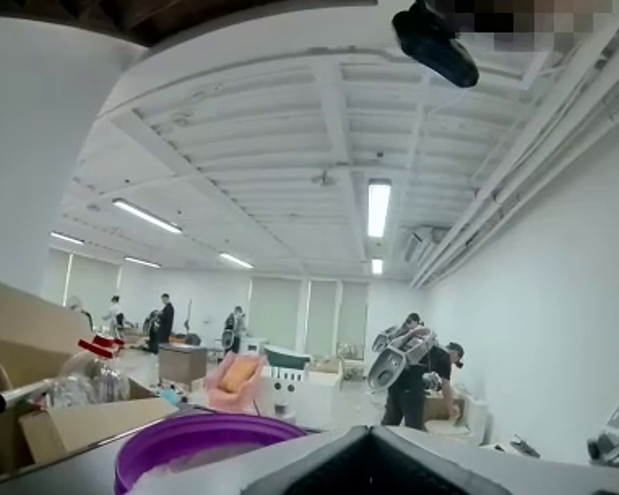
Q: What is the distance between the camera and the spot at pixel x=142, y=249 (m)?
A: 4.845 metres
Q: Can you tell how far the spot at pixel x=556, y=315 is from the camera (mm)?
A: 1101 millimetres
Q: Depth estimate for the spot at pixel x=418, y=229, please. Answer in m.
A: 3.279 metres
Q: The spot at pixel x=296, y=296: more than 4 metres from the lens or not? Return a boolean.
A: true
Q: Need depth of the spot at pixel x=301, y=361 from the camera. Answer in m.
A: 4.797 metres
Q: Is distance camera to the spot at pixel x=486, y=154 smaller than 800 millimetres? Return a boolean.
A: false
